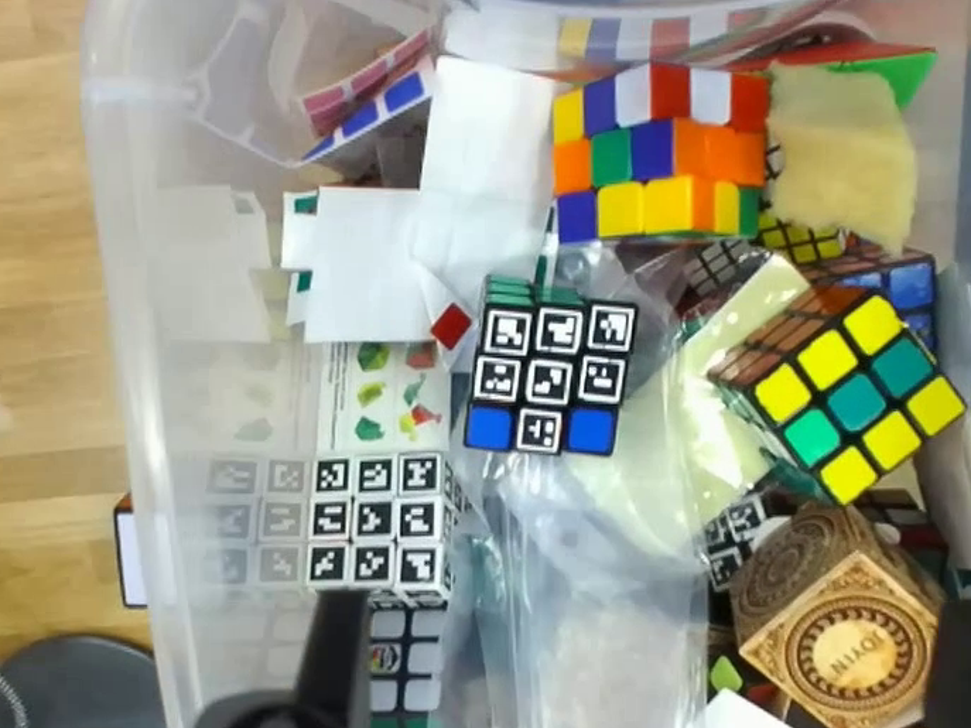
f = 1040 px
Prompt: Which side of the scrambled cube near <831, 378>, left or right from the camera's view, can a gripper come in from sideways with no risk of bumping the black-and-white cube near <605, 371>?
Response: Right

Prompt: Would 'it's to the right of the scrambled cube near <831, 378>' be a correct hint for locating the black-and-white cube near <605, 371> in this photo?
Response: No

